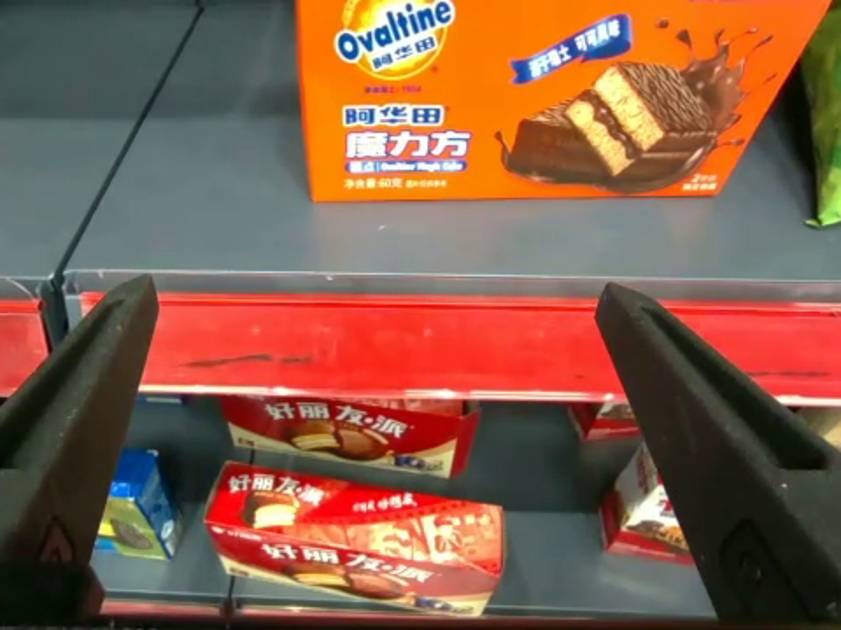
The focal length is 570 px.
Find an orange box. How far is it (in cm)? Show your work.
Pixel: (554, 97)
Endpoints: (302, 101), (771, 101)
Size in pixels = 771 - 302 = 469 px
True size ≈ 17.6 cm
Depth = focal length · true size / size in pixels = 570 · 17.6 / 469 = 21.4 cm
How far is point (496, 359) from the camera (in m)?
0.21
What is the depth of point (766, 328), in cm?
20.7
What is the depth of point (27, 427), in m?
0.08
